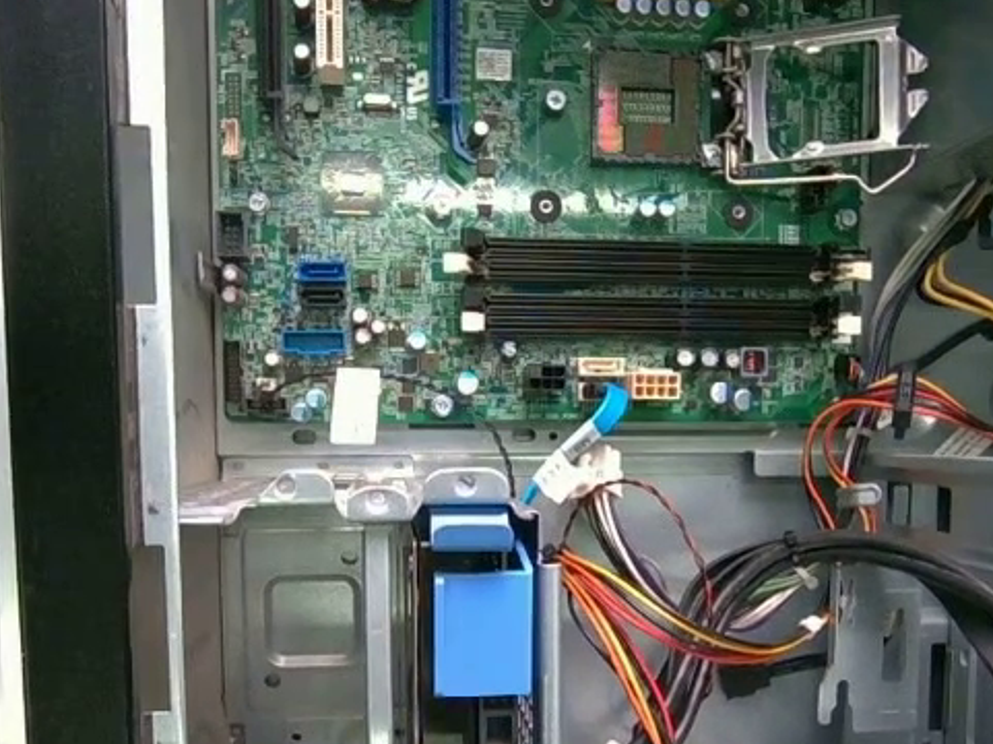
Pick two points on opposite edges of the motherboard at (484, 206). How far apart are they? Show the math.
Actual size: about 24.3 cm
Edge pixels: (217, 206), (857, 206)
Apparent size = 857 - 217 = 640 px
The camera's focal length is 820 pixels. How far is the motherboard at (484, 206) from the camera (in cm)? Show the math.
Depth = focal length * actual size / apparent size = 820 * 24.3 / 640 = 31.1 cm
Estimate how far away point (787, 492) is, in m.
0.336
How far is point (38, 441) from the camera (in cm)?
14.4
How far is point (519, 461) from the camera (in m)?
0.319
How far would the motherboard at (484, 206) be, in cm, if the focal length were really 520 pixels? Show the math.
Depth = focal length * actual size / apparent size = 520 * 24.3 / 640 = 19.7 cm
